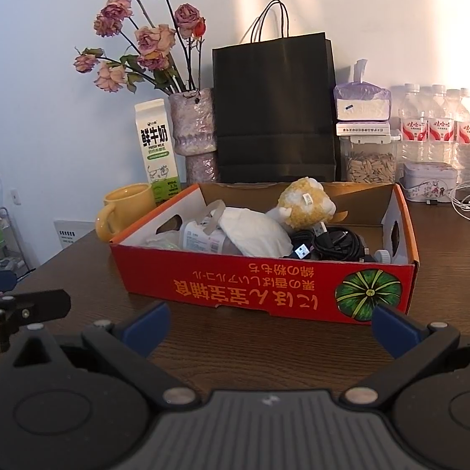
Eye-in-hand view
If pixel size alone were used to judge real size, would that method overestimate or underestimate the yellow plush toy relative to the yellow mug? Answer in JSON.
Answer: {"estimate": "overestimate"}
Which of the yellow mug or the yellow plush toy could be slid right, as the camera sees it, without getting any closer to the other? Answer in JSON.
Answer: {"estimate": "the yellow plush toy"}
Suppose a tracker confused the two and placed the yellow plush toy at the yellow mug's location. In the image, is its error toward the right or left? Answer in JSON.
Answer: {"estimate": "left"}
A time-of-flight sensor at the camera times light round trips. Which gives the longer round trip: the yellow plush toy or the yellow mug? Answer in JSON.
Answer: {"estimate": "the yellow mug"}
